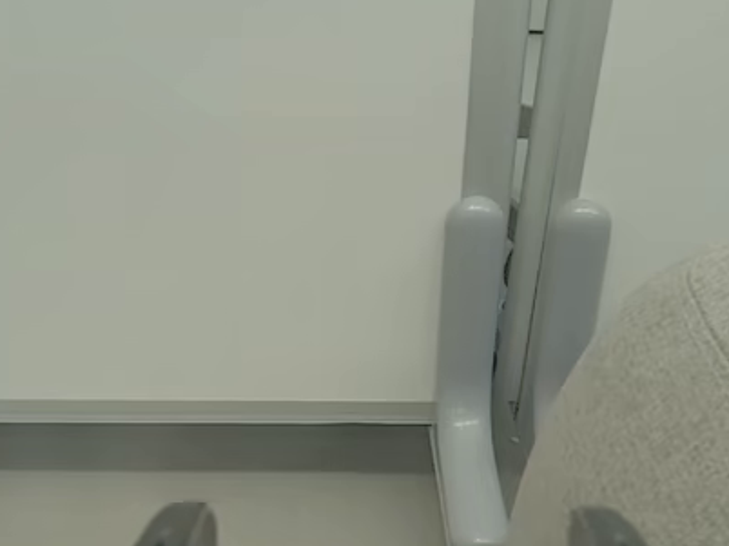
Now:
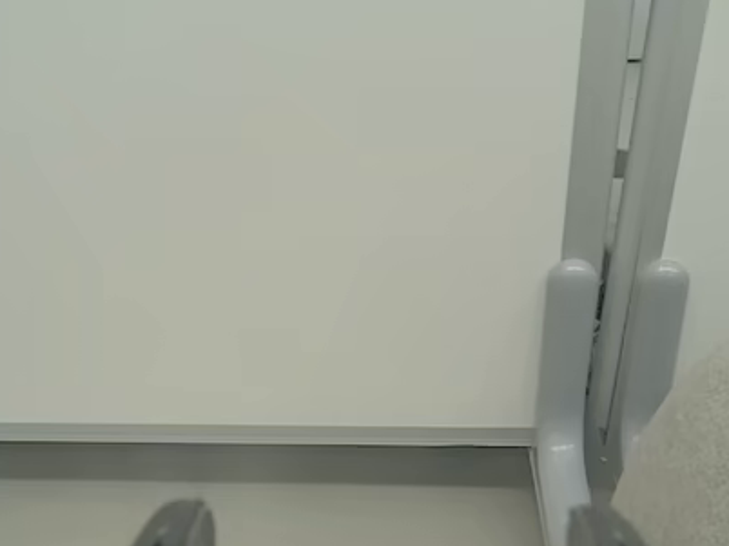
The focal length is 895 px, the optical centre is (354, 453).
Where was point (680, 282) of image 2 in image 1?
[601, 225]
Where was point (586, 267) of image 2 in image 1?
[492, 210]
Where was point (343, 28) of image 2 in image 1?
out of view
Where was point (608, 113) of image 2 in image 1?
[515, 15]
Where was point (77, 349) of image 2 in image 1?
out of view
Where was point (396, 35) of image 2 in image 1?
out of view
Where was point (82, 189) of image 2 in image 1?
out of view
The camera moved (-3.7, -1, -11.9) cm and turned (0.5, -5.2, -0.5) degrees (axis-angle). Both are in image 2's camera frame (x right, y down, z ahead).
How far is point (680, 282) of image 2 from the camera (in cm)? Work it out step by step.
Same point in image 1: (601, 225)
Lens distortion: small
Corrected for the turn = (601, 225) rotated by (-0.5, 5.2, 0.5) degrees = (692, 229)
Parallax in y = 229 - 282 = -53 px
Pixels from centre = 229 - 453 = -224 px
Depth = (focal length * move down - pixels from centre * move ahead) / parallax = (895 * (-1) - (-224) * (-11.9)) / (-53) = (-895 - 2665.6) / (-53) = -3560.6 / (-53) = 67.2 cm
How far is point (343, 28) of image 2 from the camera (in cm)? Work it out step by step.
Same point in image 1: out of view, so can't triangulate
Estimated depth ≈ 60.5 cm
